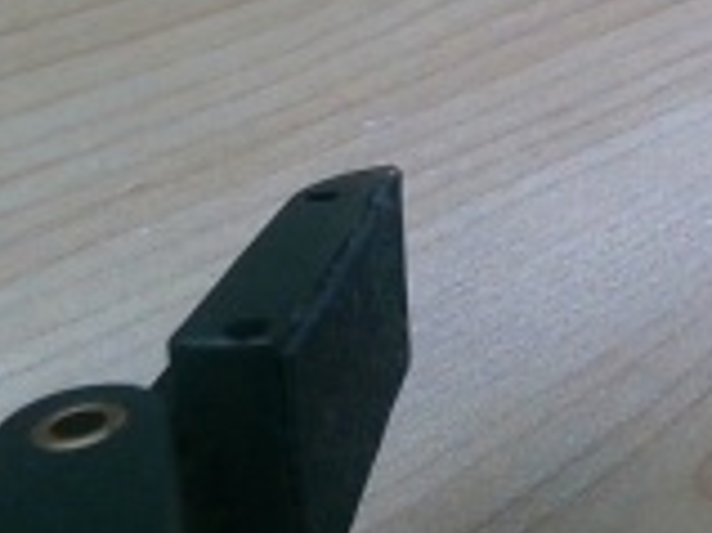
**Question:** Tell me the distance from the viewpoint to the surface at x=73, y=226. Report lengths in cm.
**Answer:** Depth: 15.5 cm.

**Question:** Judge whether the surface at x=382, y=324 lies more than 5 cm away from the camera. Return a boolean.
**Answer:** True

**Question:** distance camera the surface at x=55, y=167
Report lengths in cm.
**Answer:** Approximately 16.0 cm.

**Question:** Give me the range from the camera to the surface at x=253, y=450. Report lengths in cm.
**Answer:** Close to 7.4 cm.

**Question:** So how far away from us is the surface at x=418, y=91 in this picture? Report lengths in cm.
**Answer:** It's roughly 16.1 cm from the lens.

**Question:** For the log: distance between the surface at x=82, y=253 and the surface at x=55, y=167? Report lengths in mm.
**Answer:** About 16 mm, straight-line.

